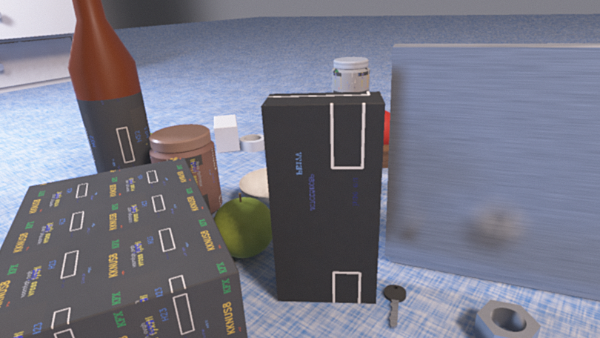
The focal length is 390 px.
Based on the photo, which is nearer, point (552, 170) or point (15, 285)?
point (15, 285)

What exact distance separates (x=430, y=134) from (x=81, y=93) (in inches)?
15.65

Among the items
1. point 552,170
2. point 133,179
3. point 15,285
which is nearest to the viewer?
point 15,285

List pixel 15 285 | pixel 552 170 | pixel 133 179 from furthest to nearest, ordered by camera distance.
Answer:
pixel 133 179 > pixel 552 170 > pixel 15 285

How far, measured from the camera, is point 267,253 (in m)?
0.42

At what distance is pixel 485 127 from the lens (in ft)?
0.98

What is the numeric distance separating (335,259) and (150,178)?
201mm

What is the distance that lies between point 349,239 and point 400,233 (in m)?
0.08

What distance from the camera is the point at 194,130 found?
48.2cm

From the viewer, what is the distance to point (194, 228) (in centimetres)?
29.8

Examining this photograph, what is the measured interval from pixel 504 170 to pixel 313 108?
0.535 feet

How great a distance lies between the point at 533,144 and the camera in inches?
11.55

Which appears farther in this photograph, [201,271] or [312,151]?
[312,151]

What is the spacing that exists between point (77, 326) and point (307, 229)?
170mm

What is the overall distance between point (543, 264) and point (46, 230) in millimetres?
412

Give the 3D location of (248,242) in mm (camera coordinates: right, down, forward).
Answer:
(-51, 73, 388)

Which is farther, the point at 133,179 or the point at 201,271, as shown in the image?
the point at 133,179

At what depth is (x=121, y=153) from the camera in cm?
49.4

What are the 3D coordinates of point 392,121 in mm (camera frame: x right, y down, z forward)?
(77, -39, 325)

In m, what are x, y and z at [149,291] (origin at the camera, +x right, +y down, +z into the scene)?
(-0.091, 0.074, 0.235)

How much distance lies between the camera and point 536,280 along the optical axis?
1.135 feet

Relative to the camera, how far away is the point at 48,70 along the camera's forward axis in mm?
1412

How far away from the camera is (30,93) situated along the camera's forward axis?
1.31 meters
